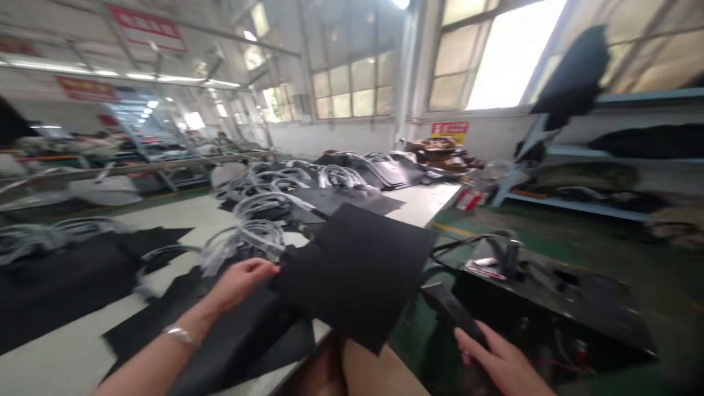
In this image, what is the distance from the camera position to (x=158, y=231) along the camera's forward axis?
0.767 meters

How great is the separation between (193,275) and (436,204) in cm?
101.8

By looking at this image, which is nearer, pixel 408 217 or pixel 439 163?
pixel 408 217

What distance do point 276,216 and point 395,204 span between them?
58.4 cm

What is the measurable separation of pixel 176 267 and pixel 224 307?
1.261ft

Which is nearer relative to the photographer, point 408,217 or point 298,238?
point 298,238

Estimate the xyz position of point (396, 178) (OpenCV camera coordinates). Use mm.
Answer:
(288, -196, 1157)

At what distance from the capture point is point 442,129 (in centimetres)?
267.9

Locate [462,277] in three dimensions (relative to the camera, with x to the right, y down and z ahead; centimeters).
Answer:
(41.0, 38.5, 65.2)

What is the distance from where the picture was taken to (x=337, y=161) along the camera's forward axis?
1.327m

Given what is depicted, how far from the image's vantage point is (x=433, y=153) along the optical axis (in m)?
2.034

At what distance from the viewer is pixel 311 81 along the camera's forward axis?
12.499 ft

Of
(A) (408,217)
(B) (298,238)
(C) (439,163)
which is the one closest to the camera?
(B) (298,238)

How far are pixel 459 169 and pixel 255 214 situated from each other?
1936 millimetres

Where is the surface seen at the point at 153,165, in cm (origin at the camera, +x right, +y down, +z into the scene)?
(-155.5, -35.7, 134.0)

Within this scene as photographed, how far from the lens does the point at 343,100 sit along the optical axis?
3.615 m

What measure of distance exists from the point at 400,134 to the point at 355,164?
21.44 inches

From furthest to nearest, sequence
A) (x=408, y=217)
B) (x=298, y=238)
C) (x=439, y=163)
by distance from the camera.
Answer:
1. (x=439, y=163)
2. (x=408, y=217)
3. (x=298, y=238)

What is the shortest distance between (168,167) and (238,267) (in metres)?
1.596

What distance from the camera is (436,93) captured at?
7.461 ft

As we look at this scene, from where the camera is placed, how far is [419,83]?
2330 millimetres

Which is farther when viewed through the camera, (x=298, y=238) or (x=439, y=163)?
(x=439, y=163)

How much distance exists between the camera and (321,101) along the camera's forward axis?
3944 millimetres
